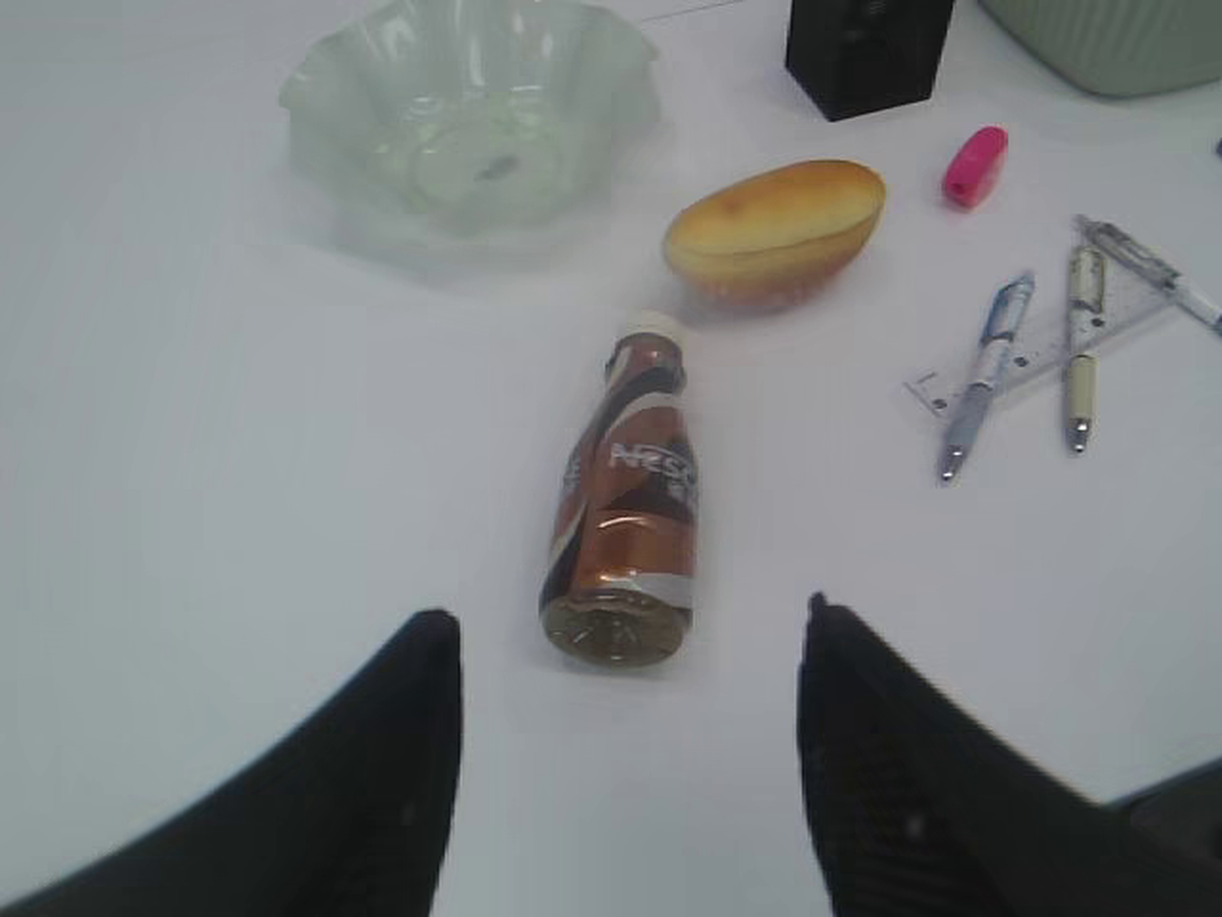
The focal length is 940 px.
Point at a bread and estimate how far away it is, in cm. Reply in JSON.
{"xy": [774, 234], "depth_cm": 44.8}
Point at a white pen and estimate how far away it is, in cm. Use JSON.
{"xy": [1104, 237], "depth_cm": 50.6}
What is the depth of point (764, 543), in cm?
40.2
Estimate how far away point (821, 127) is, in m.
0.589
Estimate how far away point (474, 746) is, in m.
0.352
